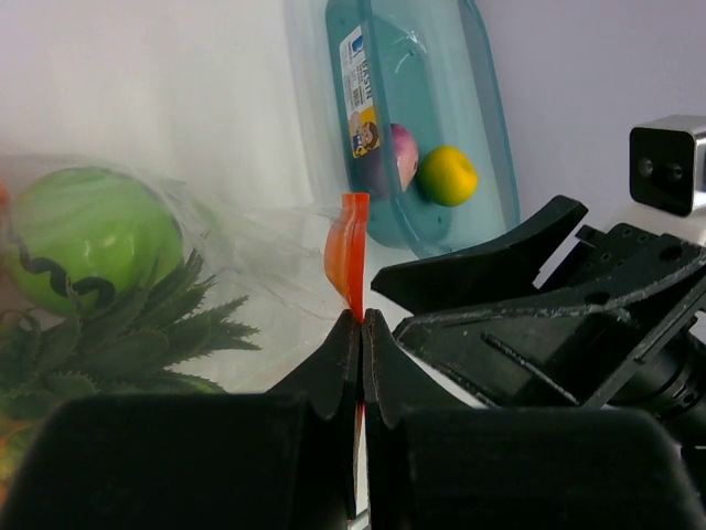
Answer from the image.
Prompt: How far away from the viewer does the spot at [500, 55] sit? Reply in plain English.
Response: In this image, the depth of the spot at [500, 55] is roughly 0.711 meters.

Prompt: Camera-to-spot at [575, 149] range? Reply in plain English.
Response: The depth of the spot at [575, 149] is 0.648 meters.

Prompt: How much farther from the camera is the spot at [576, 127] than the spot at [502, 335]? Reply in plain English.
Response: The range offset of the spot at [576, 127] beyond the spot at [502, 335] is 0.463 meters.

